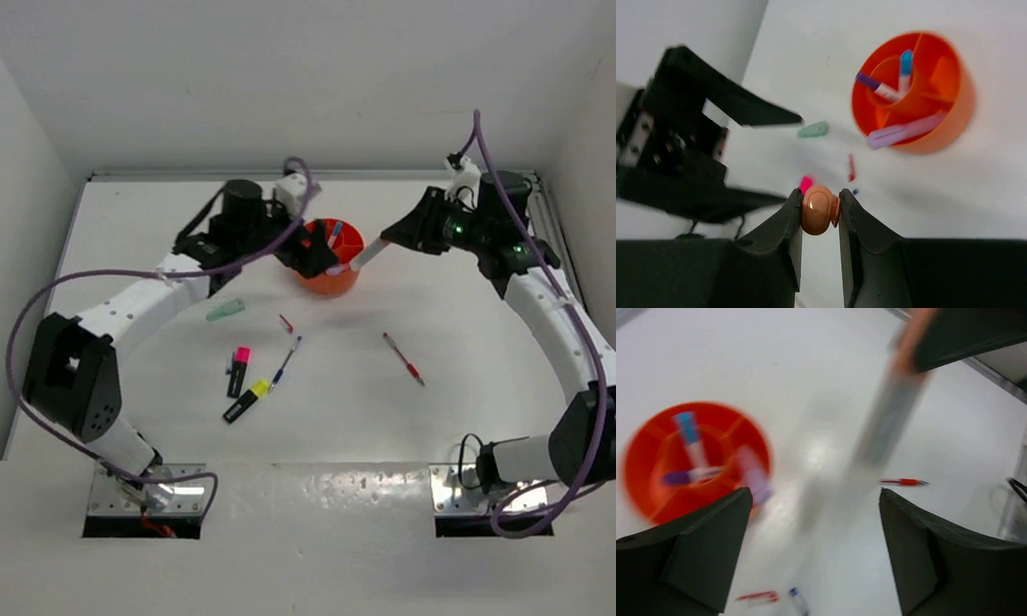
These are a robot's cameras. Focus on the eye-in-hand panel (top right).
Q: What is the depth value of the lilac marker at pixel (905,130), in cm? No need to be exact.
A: The lilac marker at pixel (905,130) sits about 31 centimeters away.
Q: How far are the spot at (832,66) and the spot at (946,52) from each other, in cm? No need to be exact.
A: Estimated: 27 centimeters.
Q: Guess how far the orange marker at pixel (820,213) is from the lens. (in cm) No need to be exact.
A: It's roughly 12 centimeters from the lens.
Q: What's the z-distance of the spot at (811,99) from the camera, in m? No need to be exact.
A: The spot at (811,99) sits about 0.57 meters away.
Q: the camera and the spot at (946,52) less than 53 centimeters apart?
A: Yes
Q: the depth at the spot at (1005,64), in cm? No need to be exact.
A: Its depth is about 32 centimeters.
